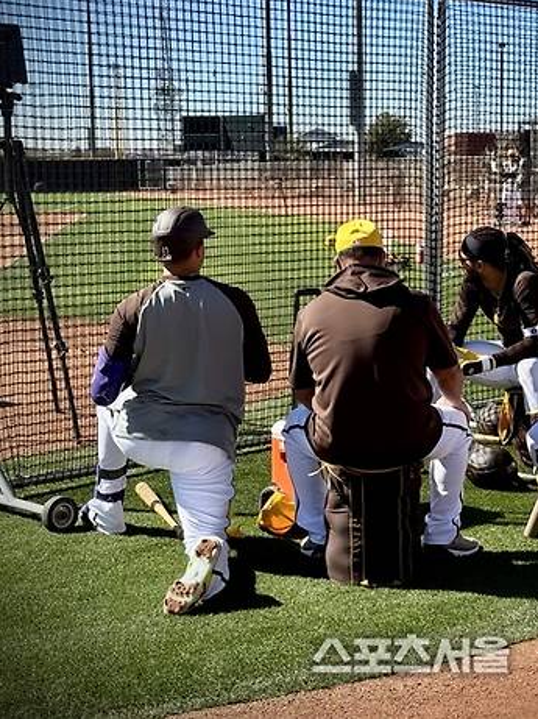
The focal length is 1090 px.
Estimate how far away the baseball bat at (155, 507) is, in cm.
618.4
